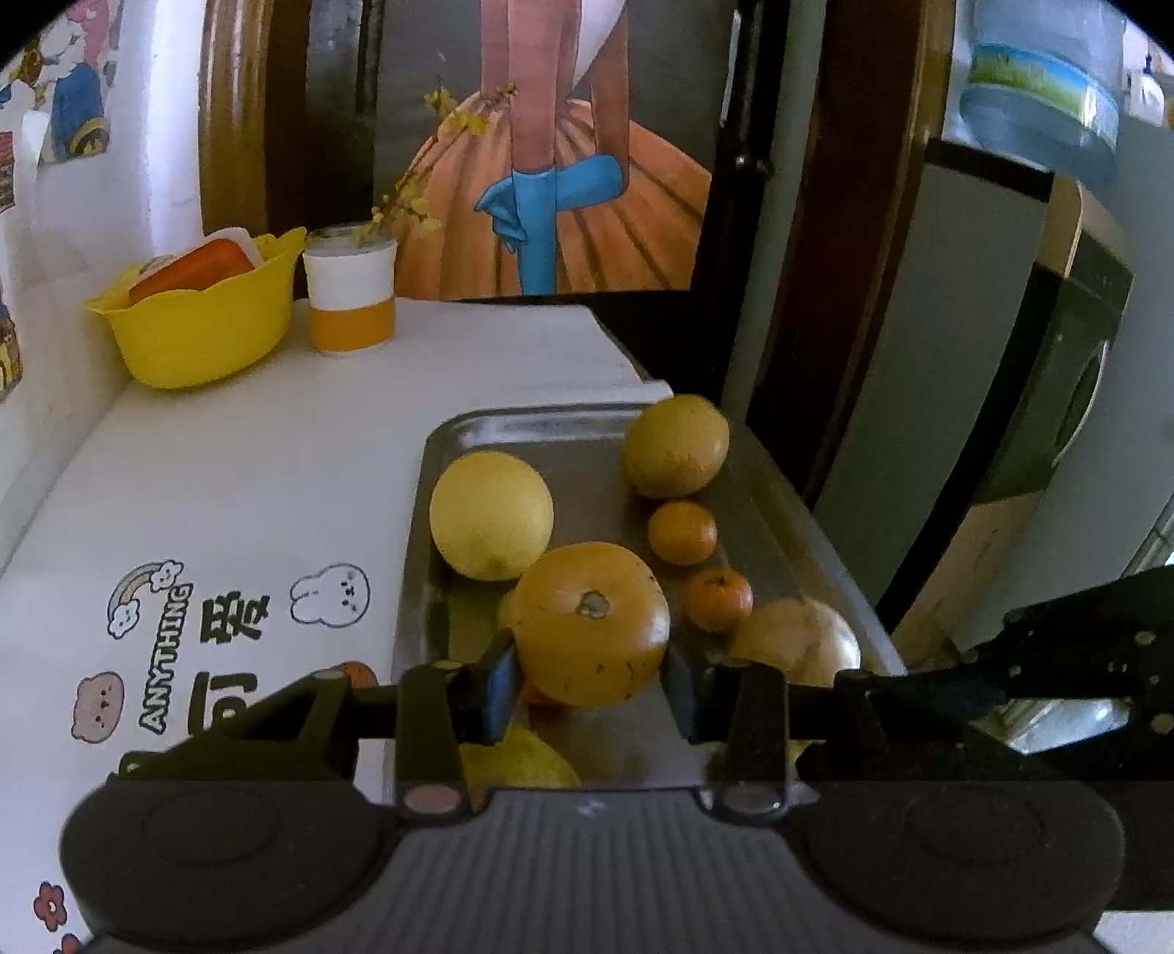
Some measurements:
(1) Is the sign of range_to(the blotchy yellow fruit @ <491, 508>) minus range_to(the white-and-orange cup) negative or positive? Answer in JSON.
Solution: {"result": "negative"}
(2) If the blotchy yellow fruit @ <491, 508> were nudged slightly to the right in the image, would the gap between it and the round orange fruit @ <682, 531> in the photo shrink? Answer in JSON.
Solution: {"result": "yes"}
(3) Which half of the photo should I crop off to remove the white-and-orange cup, right or left? Answer in JSON.
Solution: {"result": "left"}
(4) In the camera image, the blotchy yellow fruit @ <491, 508> is present on which side of the round orange fruit @ <682, 531>: right or left? Answer in JSON.
Solution: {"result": "left"}
(5) Pushing the white-and-orange cup from its right side in the image, would it travel toward the middle or the edge of the photo? Answer in JSON.
Solution: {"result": "the edge"}
